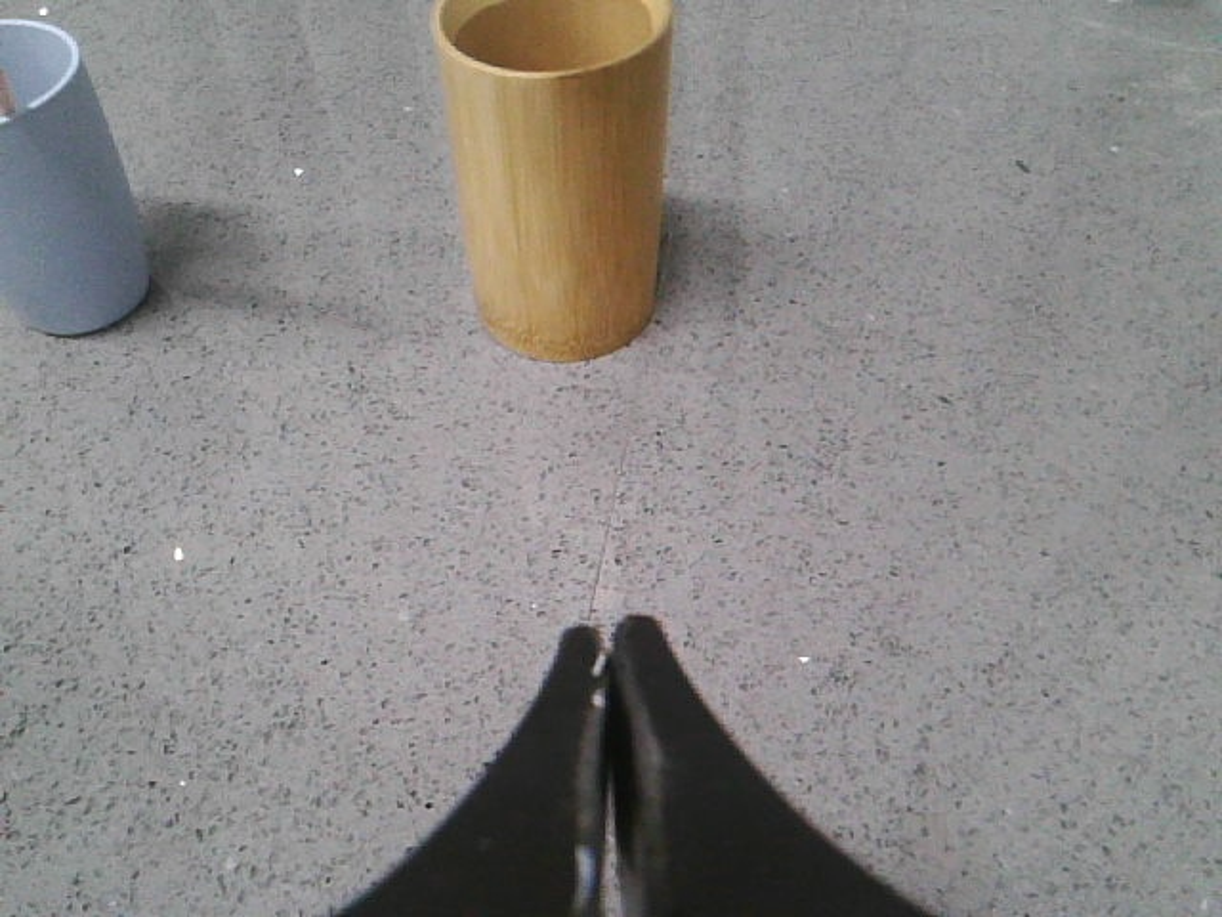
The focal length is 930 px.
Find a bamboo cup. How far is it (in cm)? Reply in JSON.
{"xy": [558, 85], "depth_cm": 28.5}
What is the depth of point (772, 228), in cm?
44.7
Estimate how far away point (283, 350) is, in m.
0.397
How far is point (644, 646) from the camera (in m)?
0.105
